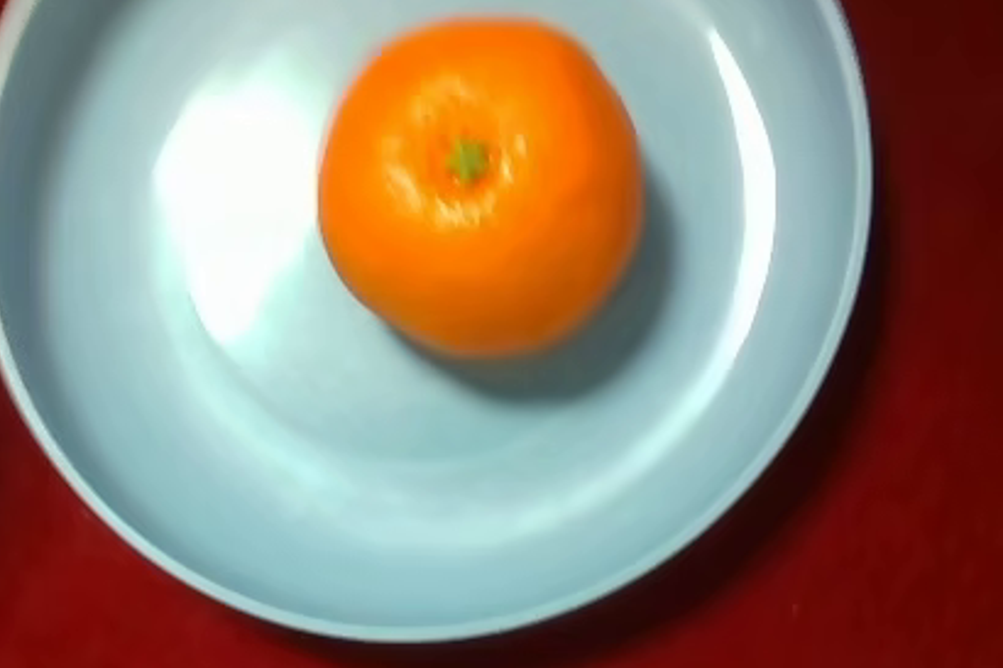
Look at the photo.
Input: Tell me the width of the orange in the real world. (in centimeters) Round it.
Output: 7
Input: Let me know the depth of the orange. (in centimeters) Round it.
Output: 32
